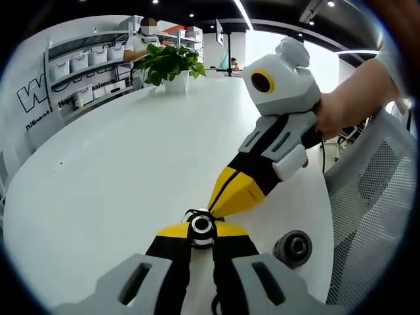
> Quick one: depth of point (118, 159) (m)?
0.238 m.
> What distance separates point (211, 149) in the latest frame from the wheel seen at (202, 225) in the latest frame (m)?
0.156 m.
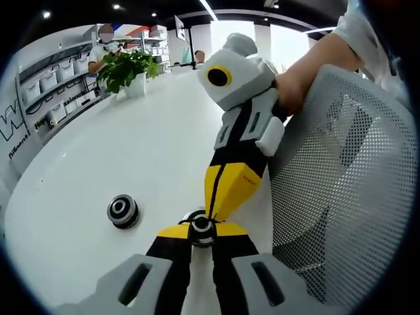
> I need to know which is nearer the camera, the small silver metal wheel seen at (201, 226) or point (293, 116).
The small silver metal wheel seen at (201, 226).
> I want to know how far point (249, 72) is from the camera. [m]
0.112 m.
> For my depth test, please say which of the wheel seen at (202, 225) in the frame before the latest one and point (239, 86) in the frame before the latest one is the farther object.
Point (239, 86) in the frame before the latest one.
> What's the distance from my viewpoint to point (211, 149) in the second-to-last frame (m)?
0.255 m.
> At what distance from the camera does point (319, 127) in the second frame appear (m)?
0.140 m.
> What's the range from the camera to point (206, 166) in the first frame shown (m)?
0.219 m.
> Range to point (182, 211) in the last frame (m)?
0.155 m.
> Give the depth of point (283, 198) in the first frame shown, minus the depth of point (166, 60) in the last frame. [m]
-3.150 m.
